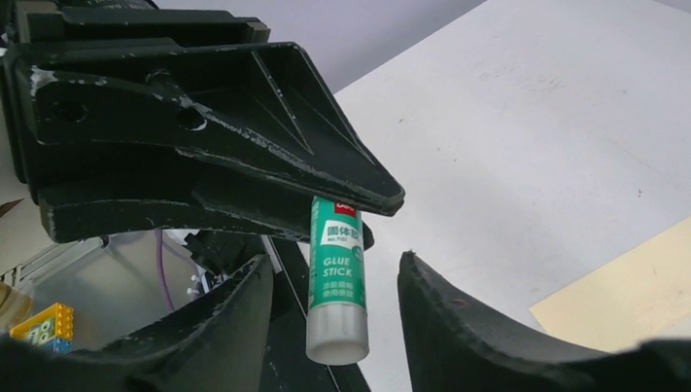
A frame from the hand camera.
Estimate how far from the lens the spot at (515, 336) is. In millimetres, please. around 75mm
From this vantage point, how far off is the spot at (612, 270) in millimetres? around 478mm
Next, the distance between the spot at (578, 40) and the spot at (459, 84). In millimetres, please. around 202mm
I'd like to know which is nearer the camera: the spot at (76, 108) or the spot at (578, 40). the spot at (76, 108)
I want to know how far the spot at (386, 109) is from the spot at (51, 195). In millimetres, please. around 660mm
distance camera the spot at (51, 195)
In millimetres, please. around 141mm
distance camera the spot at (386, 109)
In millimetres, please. around 758mm
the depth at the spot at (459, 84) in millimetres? around 734mm
